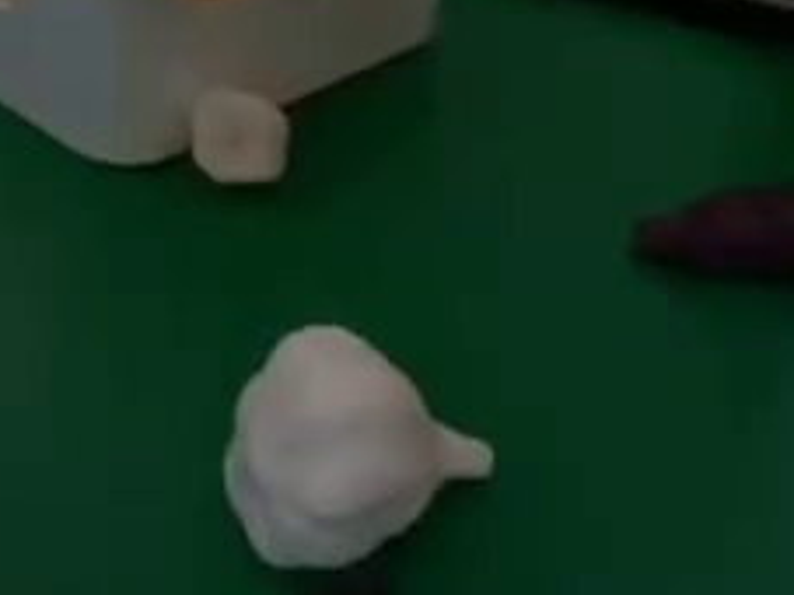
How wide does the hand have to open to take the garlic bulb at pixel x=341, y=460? ~5.3 centimetres.
